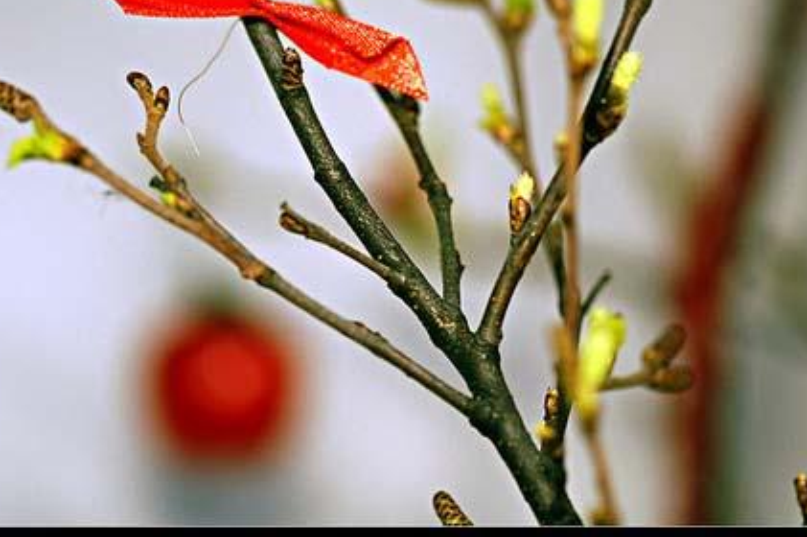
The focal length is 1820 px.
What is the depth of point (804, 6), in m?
0.82
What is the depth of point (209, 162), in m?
0.75
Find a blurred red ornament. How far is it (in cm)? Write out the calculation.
Location: (221, 386)
Opposite edges: (209, 311), (232, 459)
Size in the image = √((232 - 209)² + (459 - 311)²) = 150 px
True size ≈ 6.6 cm
Depth = focal length · true size / size in the image = 1820 · 6.6 / 150 = 80.1 cm
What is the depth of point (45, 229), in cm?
77.9
